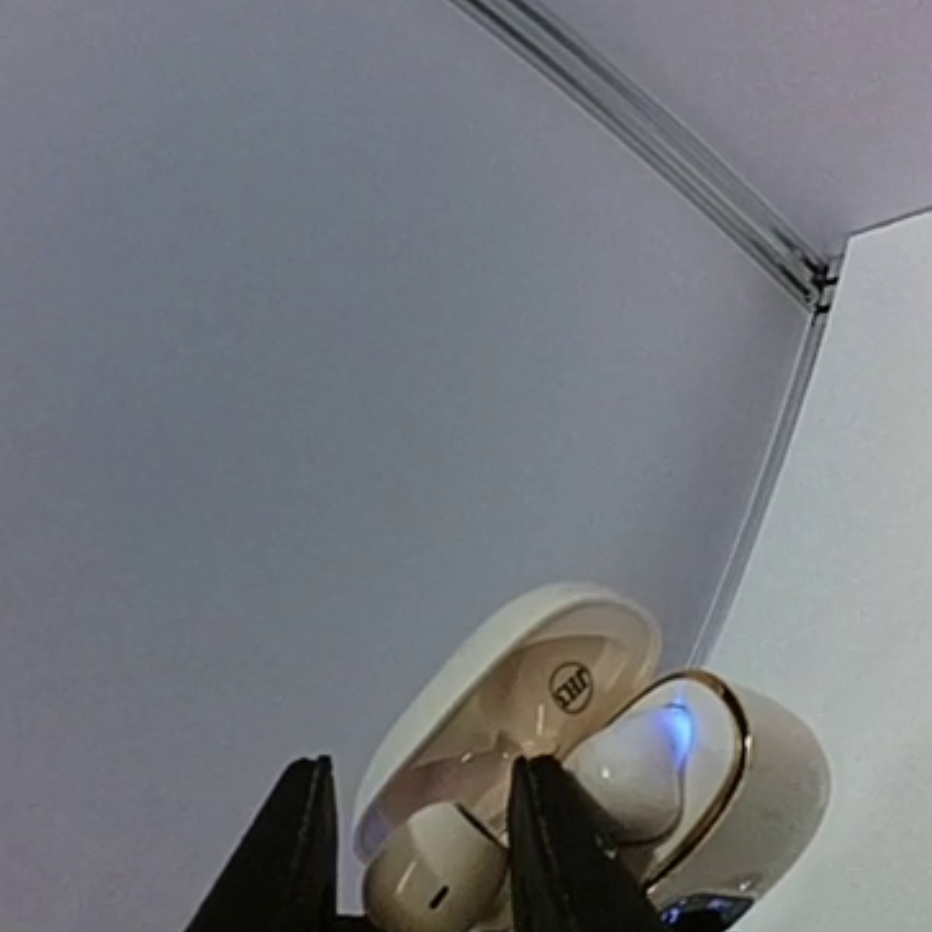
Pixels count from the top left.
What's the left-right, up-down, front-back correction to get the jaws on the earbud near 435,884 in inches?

right by 0.1 in, down by 0.3 in, back by 0.3 in

